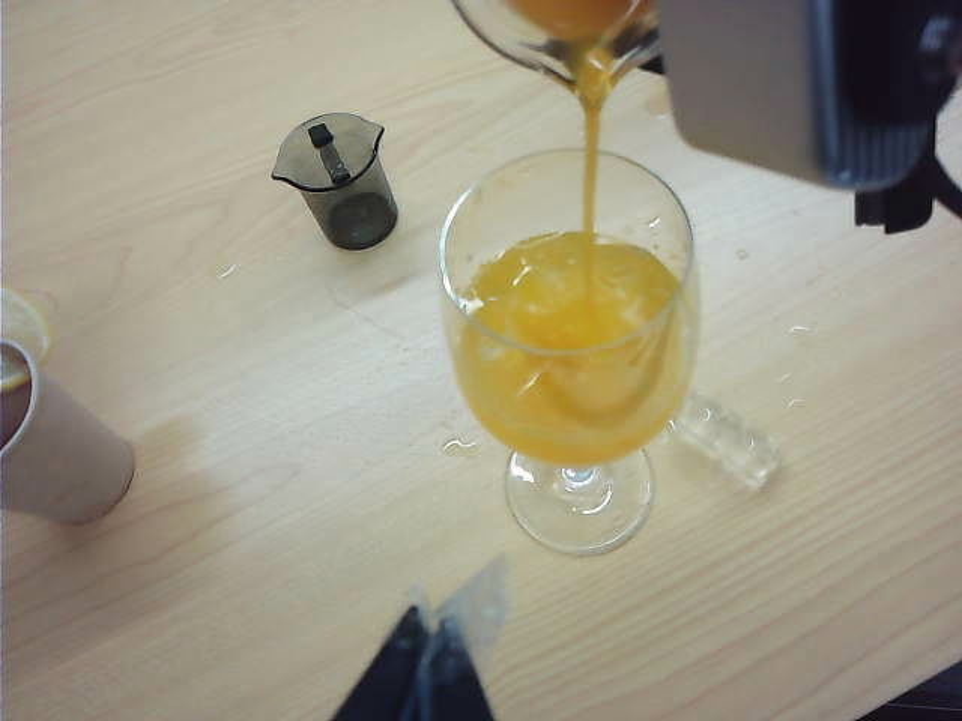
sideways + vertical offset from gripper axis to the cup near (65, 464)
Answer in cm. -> 19.9 cm left, 12.4 cm down
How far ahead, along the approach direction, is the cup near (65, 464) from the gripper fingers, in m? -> 0.199 m
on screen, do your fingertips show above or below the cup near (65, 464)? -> below
